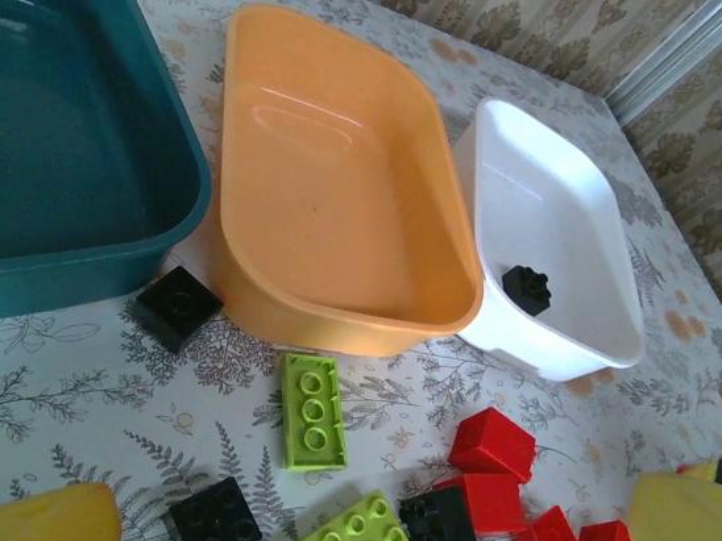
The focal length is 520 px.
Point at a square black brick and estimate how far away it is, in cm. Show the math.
Location: (175, 306)
Edge pixels: (150, 332), (200, 281)
Size in the image = sqrt((200 - 150)**2 + (332 - 281)**2) = 71 px
Physical size ~ 3.6 cm
Depth = focal length * physical size / size in the image = 520 * 3.6 / 71 = 26.4 cm
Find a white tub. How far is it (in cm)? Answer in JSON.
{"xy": [544, 211], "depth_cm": 51.6}
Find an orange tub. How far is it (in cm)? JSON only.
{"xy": [345, 253], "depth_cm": 35.9}
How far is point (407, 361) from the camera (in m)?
0.35
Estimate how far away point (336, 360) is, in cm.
30.2
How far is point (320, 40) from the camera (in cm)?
37.4
